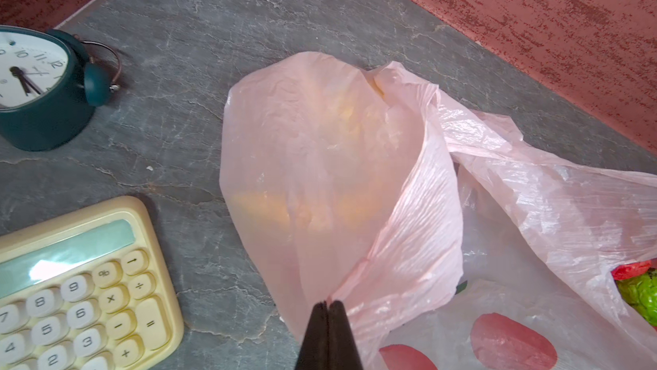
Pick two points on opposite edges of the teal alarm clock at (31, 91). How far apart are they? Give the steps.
True size ≈ 9.6 cm
Opposite edges: (27, 150), (36, 31)
Size in pixels = √((36 − 27)² + (150 − 31)²) = 119 px
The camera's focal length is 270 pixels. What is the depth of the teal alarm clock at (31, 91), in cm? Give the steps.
Distance = focal length × true size ÷ size in pixels = 270 × 9.6 ÷ 119 = 21.8 cm
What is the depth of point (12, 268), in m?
0.192
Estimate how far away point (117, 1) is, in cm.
32.4
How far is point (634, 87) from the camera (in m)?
0.532
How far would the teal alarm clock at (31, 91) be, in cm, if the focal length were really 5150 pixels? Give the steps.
Distance = focal length × true size ÷ size in pixels = 5150 × 9.6 ÷ 119 = 415.5 cm
